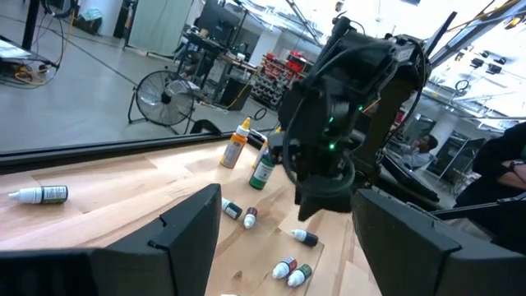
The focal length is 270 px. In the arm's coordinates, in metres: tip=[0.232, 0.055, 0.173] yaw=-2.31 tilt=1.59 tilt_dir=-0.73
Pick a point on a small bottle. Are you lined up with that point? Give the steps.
Small bottle: at (46, 194)
Spot straight below the gripper: below the image
Offset right in the image ≈ -0.196 m
Offset up in the image ≈ 0.168 m
Image right, in the arm's axes = (cos(yaw), sin(yaw)) = (cos(-2.31), sin(-2.31)) = (-0.674, -0.739)
Image up, in the arm's axes = (-sin(yaw), cos(yaw)) = (0.739, -0.674)
Move = offset right · image right + offset up · image up = -0.196 · (-0.674, -0.739) + 0.168 · (0.739, -0.674) = (0.256, 0.032) m
New position = tip + move = (0.232, 0.055) + (0.256, 0.032) = (0.488, 0.087) m
Length of the move = √(0.256² + 0.032²) = 0.258 m
Lined up (within 0.02 m)? 0.258 ≥ 0.02, so no
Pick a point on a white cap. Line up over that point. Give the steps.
White cap: at (249, 222)
Spot straight below the gripper: below the image
Offset right in the image ≈ 0.049 m
Offset up in the image ≈ 0.270 m
Image right, in the arm's axes = (cos(yaw), sin(yaw)) = (cos(-2.31), sin(-2.31)) = (-0.674, -0.739)
Image up, in the arm's axes = (-sin(yaw), cos(yaw)) = (0.739, -0.674)
Move = offset right · image right + offset up · image up = 0.049 · (-0.674, -0.739) + 0.270 · (0.739, -0.674) = (0.167, -0.218) m
New position = tip + move = (0.232, 0.055) + (0.167, -0.218) = (0.399, -0.163) m
Length of the move = √(0.167² + (-0.218)²) = 0.275 m
Already lined up (within 0.02 m)? 0.275 ≥ 0.02, so no
